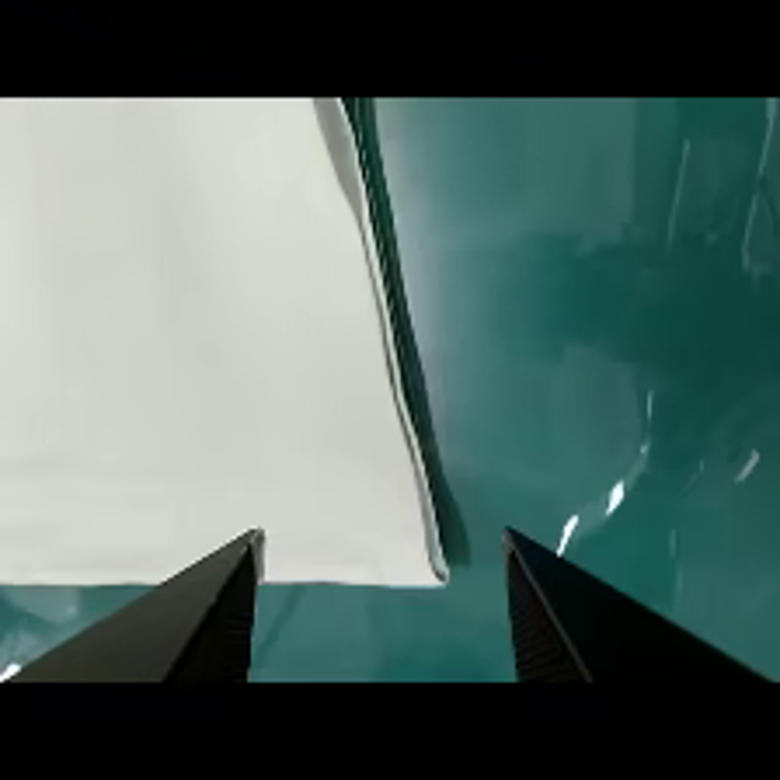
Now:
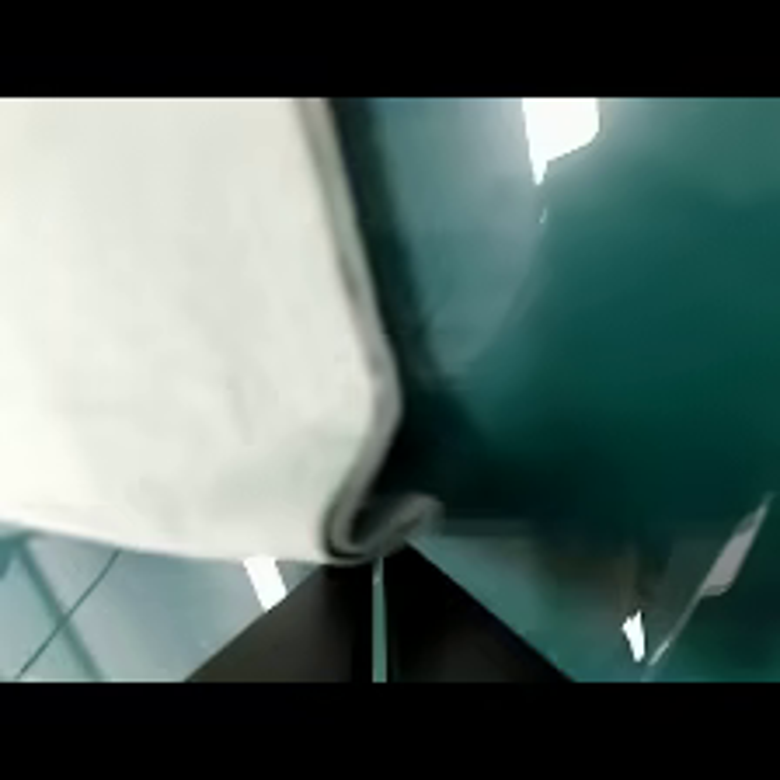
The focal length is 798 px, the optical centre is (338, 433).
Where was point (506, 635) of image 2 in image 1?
on the gripper
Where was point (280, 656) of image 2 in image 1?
on the gripper
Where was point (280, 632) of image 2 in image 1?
on the gripper
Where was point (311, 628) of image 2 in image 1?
on the gripper
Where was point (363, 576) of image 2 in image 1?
on the gripper
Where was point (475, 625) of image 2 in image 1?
on the gripper
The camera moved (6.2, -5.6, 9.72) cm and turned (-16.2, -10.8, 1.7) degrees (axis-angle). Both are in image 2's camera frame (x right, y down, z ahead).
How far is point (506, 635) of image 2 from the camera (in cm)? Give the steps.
In image 1: it moves with the camera, so can't triangulate
Depth ~ 11.9 cm
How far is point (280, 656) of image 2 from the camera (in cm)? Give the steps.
In image 1: it moves with the camera, so can't triangulate
Depth ~ 11.1 cm
